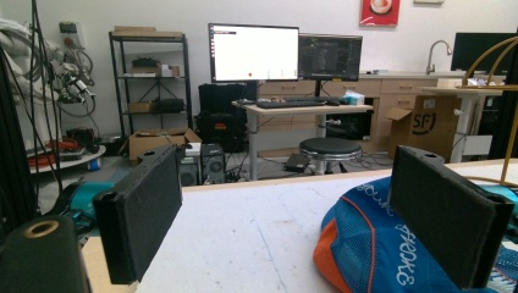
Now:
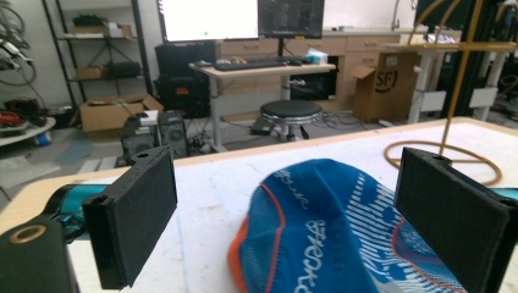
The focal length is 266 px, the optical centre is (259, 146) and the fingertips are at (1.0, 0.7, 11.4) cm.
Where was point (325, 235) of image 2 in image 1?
[415, 235]
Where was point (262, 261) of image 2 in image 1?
[360, 254]
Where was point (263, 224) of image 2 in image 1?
[354, 226]
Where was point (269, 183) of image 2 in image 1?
[351, 196]
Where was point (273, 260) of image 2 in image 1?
[372, 252]
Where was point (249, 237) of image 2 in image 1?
[343, 236]
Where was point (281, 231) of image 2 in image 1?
[375, 230]
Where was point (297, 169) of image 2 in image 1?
[381, 182]
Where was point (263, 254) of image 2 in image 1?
[361, 248]
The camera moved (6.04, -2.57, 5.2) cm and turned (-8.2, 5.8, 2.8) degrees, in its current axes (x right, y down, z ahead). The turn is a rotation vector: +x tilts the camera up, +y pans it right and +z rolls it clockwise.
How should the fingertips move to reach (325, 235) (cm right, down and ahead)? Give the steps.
Same point in image 1: (415, 235)
Lens distortion: small
Without the rotation = (415, 235) rotated by (8.2, -5.8, -2.8) degrees = (379, 185)
Shift in x = 379 - 325 = 54 px
Pixels from centre = 379 - 259 = 120 px
Depth = (focal length * move right - pixels from centre * move ahead) / shift = (266 * 6.04 - 120 * 5.2) / 54 = (1606.64 - 624) / 54 = 982.64 / 54 = 18.2 cm
Right of the camera = (x - centre x) * depth / focal length = (325 - 259) * 18.2 / 266 = 4.5 cm
Down from the camera = (y - centre y) * depth / focal length = (235 - 146) * 18.2 / 266 = 6.1 cm
Offset = (right, down, depth) - fingertips = (4.5, 6.1, 18.2) - (1.0, 0.7, 11.4) = (3.5, 5.4, 6.8) cm
Would the fingertips close on that exact spot? no
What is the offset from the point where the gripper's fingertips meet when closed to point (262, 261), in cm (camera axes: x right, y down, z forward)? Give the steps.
Same point in image 1: (360, 254)
Lens distortion: small
Without the rotation = (360, 254) rotated by (8.2, -5.8, -2.8) degrees = (330, 205)
Shift in x = 330 - 262 = 68 px
Pixels from centre = 330 - 259 = 71 px
Depth = (focal length * move right - pixels from centre * move ahead) / shift = (266 * 6.04 - 71 * 5.2) / 68 = (1606.64 - 369.2) / 68 = 1237.44 / 68 = 18.2 cm
Right of the camera = (x - centre x) * depth / focal length = (262 - 259) * 18.2 / 266 = 0.2 cm
Down from the camera = (y - centre y) * depth / focal length = (261 - 146) * 18.2 / 266 = 7.9 cm
Offset = (right, down, depth) - fingertips = (0.2, 7.9, 18.2) - (1.0, 0.7, 11.4) = (-0.8, 7.2, 6.8) cm
Would the fingertips close on that exact spot? no
